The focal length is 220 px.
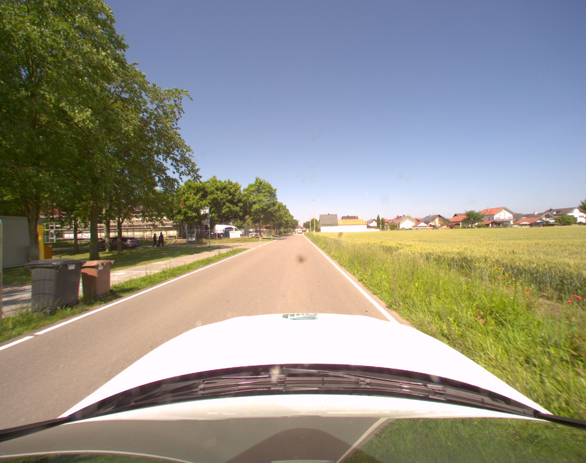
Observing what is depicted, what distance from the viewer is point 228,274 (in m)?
7.78

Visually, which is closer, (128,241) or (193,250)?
(193,250)

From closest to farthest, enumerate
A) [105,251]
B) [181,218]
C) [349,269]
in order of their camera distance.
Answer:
[349,269], [105,251], [181,218]

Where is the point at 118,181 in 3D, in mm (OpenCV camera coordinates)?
(-11015, -2983, 13532)

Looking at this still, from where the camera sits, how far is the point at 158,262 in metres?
11.3

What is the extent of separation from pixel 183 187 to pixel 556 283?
36.3 meters

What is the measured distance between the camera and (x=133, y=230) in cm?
3614

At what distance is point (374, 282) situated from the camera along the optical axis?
226 inches

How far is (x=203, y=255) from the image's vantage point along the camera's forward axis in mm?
15065

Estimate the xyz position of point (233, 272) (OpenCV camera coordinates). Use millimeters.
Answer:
(-2346, 1539, 8045)

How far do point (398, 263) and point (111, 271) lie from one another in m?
7.27

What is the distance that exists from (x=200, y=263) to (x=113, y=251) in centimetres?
1619

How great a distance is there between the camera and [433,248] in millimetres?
9132

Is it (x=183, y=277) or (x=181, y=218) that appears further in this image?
(x=181, y=218)

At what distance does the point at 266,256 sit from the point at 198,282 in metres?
6.54

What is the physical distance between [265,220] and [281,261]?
28022 millimetres

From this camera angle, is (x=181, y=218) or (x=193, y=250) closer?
(x=193, y=250)

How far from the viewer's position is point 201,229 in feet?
138

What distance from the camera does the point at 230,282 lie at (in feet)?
21.3

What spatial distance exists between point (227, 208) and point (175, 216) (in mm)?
8592

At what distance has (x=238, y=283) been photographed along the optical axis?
6.44m

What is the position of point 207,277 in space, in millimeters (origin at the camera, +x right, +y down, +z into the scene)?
(-3020, 1570, 7371)

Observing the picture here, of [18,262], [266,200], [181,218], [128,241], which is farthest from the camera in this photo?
[266,200]
